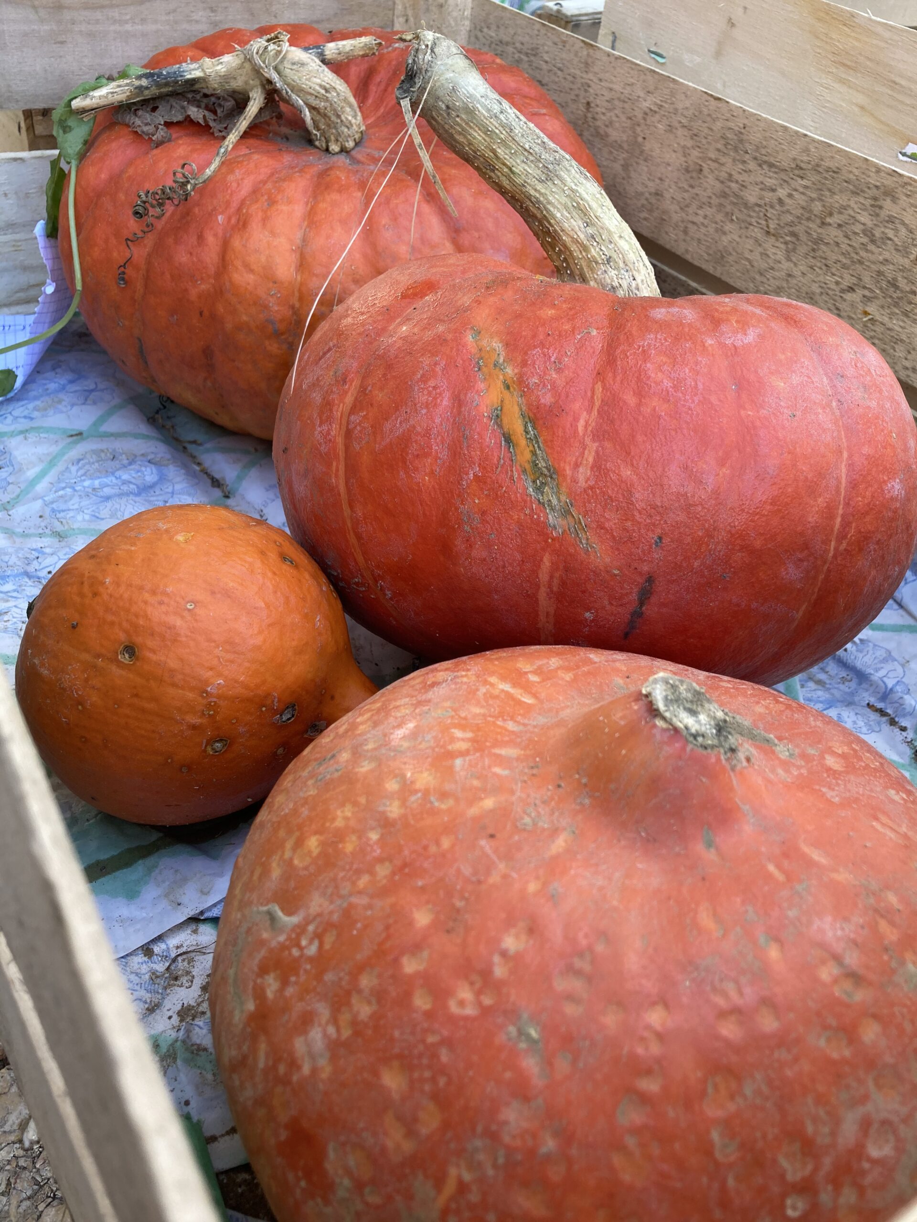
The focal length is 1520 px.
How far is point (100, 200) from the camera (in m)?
0.794
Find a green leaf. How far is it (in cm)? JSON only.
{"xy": [72, 141], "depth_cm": 80.6}
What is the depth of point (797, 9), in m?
0.920
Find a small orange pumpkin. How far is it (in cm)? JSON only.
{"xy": [182, 664], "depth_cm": 58.1}
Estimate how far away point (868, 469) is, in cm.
61.1
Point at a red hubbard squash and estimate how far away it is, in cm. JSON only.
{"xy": [271, 230], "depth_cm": 75.0}
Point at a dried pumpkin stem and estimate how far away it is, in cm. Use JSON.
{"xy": [261, 73], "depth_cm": 76.4}
